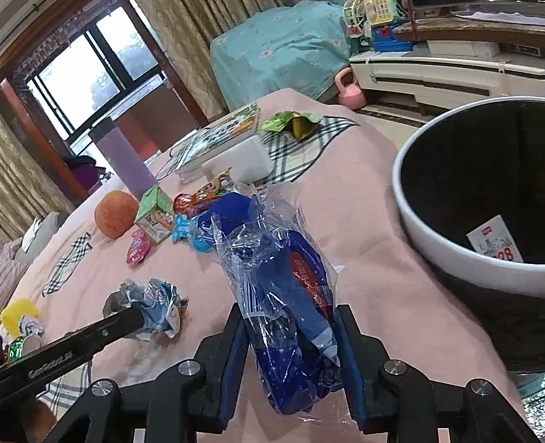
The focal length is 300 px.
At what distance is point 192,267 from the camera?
29.7 centimetres

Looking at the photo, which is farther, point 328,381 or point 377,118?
point 377,118

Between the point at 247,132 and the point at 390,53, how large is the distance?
1.22m

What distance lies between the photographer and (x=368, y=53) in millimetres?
1408

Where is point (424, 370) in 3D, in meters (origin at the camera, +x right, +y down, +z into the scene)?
(0.073, 0.072, 0.117)

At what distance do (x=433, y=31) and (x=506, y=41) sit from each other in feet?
1.08

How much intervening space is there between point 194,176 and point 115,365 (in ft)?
1.13

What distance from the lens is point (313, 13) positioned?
4.929 feet

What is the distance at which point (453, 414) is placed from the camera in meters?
0.06

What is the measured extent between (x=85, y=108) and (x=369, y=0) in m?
3.72

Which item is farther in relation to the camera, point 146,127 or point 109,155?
point 146,127

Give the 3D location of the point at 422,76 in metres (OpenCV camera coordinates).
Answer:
(0.645, -0.646, 1.072)

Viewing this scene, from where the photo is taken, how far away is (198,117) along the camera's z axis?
8.340 feet

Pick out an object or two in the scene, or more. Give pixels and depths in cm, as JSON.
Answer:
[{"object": "blue plastic bag", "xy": [287, 314], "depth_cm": 9.8}, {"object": "white-rimmed bin", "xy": [427, 237], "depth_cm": 14.5}]

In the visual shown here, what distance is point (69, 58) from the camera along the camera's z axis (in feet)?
9.40

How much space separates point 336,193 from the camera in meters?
0.26

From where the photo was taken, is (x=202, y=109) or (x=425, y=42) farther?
(x=202, y=109)

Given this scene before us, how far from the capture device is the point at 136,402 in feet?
0.21
